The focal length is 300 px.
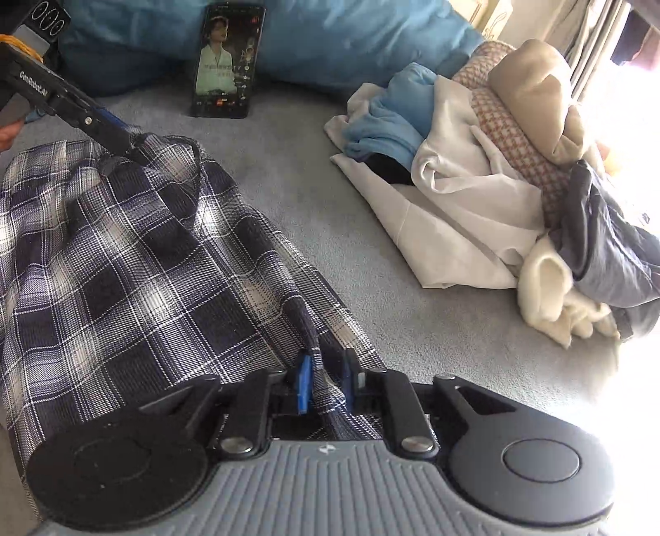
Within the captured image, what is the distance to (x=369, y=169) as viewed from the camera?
11.50 inches

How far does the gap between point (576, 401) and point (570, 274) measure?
0.14m

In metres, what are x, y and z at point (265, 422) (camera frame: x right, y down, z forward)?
(-0.015, 0.033, 0.066)

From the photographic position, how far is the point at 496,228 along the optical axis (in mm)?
263

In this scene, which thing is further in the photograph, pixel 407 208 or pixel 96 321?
pixel 407 208

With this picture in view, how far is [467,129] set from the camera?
285mm

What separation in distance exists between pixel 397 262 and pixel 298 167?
137 millimetres

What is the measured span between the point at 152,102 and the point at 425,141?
341 mm

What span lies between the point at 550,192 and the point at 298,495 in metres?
0.40

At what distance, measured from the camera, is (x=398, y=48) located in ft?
1.13

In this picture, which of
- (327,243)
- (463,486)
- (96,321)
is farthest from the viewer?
(327,243)

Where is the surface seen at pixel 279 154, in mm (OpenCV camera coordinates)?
(-50, -133, 299)

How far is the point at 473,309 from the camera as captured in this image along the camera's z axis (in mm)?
253

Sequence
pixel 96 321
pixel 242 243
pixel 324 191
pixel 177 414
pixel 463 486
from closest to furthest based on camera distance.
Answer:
1. pixel 463 486
2. pixel 177 414
3. pixel 96 321
4. pixel 242 243
5. pixel 324 191

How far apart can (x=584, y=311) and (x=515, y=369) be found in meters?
0.16

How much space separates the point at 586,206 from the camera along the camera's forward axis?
217 mm

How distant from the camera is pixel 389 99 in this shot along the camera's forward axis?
1.056ft

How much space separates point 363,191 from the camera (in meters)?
0.29

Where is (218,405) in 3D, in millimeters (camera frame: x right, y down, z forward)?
(-30, 34, 75)

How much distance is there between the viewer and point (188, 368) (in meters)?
0.13

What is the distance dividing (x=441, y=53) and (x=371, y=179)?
0.31 metres

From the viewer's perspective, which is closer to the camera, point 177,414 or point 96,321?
point 177,414

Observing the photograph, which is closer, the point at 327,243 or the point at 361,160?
the point at 327,243
